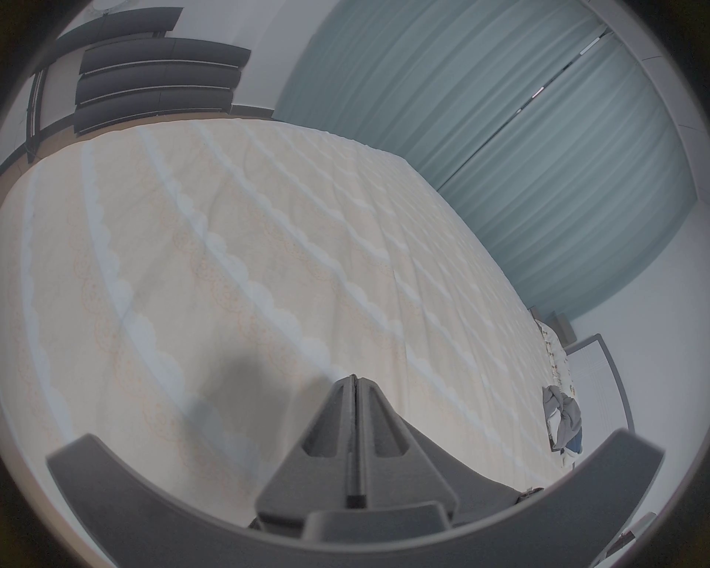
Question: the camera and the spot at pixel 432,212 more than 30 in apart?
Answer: no

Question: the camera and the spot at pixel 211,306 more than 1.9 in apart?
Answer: yes

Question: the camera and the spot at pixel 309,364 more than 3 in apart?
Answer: yes

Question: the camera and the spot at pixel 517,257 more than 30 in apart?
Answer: yes

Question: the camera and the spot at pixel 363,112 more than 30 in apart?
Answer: yes

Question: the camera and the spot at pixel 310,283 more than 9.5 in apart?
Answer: no

